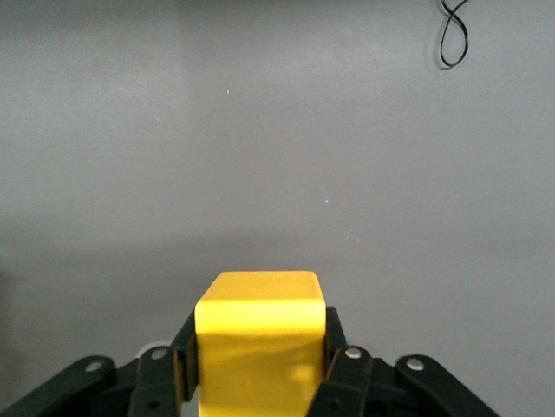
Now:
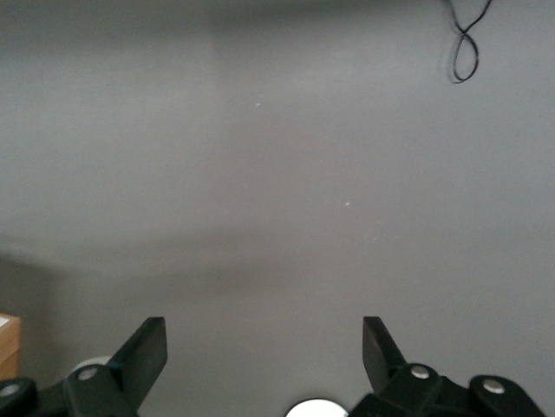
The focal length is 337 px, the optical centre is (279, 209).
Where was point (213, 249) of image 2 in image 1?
[182, 250]
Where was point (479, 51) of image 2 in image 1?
[468, 33]
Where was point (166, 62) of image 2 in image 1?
[128, 45]
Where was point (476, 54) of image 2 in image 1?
[465, 36]
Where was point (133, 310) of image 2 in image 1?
[97, 316]
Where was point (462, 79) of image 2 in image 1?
[451, 64]
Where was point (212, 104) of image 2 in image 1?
[179, 92]
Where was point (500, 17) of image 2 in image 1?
out of view
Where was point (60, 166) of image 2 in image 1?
[15, 158]
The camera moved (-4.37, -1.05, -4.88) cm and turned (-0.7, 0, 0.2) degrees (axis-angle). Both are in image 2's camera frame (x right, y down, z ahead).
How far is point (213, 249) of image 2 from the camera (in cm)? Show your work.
Same point in image 1: (182, 250)
Lens distortion: small
With the camera's turn undone = (182, 250) rotated by (0.7, 0, -0.2) degrees = (182, 246)
Shift in x = 182 - 213 = -31 px
Pixels from centre = 182 - 279 = -97 px
Depth = (focal length × move right - pixels from centre × move ahead) / shift = (337 × (-4.37) - (-97) × (-4.88)) / (-31) = (-1472.69 - 473.36) / (-31) = -1946.05 / (-31) = 62.8 cm
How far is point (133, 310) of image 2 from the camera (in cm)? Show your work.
Same point in image 1: (97, 316)
Lens distortion: small
With the camera's turn undone = (97, 316) rotated by (0.7, 0, -0.2) degrees = (98, 312)
Shift in x = 98 - 133 = -35 px
Pixels from centre = 98 - 279 = -181 px
Depth = (focal length × move right - pixels from centre × move ahead) / shift = (337 × (-4.37) - (-181) × (-4.88)) / (-35) = (-1472.69 - 883.28) / (-35) = -2355.97 / (-35) = 67.3 cm
